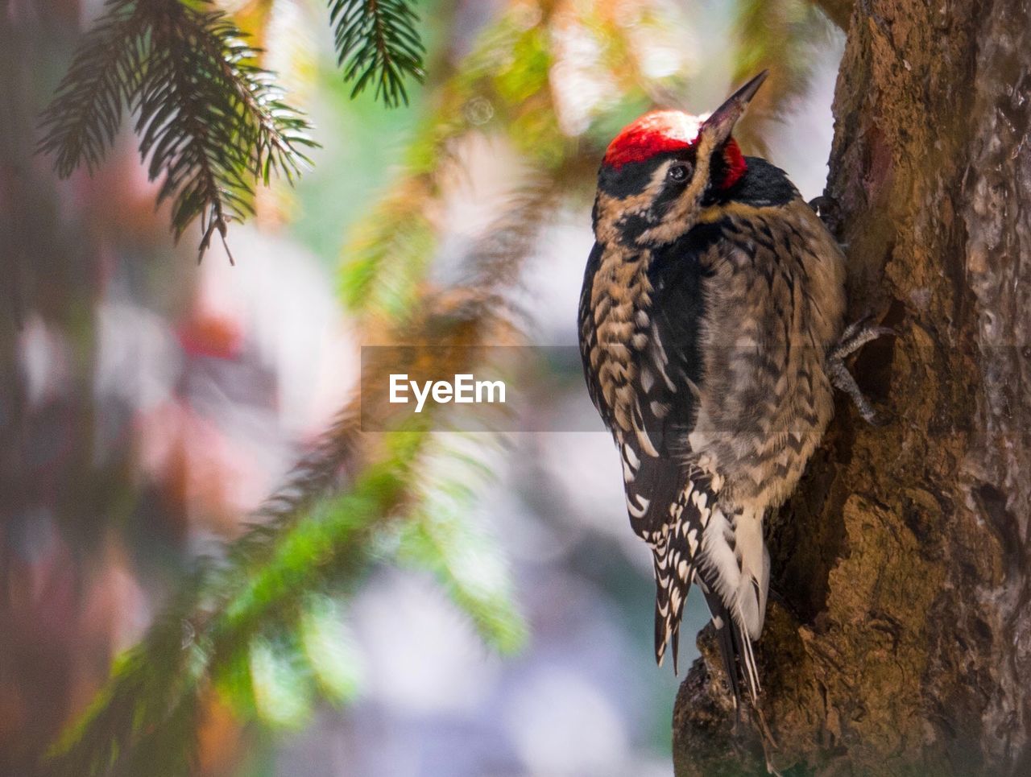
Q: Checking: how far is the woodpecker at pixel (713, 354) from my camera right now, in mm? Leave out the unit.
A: 295
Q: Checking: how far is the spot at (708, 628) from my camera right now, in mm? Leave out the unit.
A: 316
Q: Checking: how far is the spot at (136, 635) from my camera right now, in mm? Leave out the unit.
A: 309
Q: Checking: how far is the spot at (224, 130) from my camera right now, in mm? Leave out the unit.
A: 289
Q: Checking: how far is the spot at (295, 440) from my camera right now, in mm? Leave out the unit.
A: 297
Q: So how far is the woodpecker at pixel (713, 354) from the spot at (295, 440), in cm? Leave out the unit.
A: 10.5
